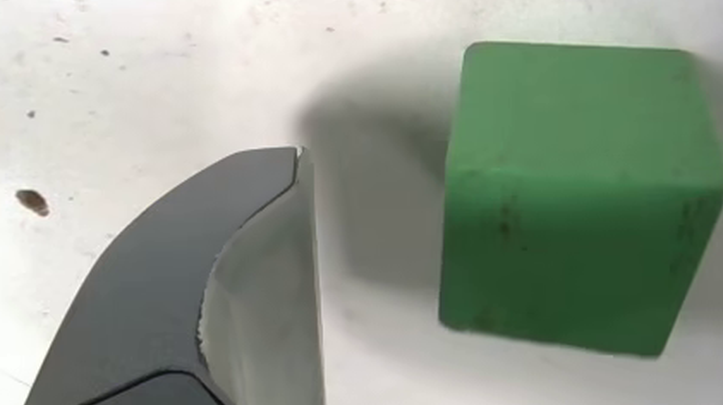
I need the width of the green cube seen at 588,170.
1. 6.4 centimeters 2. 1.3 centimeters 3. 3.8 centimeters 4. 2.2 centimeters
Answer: 3
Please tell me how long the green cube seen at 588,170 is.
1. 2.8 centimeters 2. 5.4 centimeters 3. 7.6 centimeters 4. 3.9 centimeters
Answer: 2
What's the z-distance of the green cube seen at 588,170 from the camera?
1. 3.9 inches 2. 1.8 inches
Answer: 1
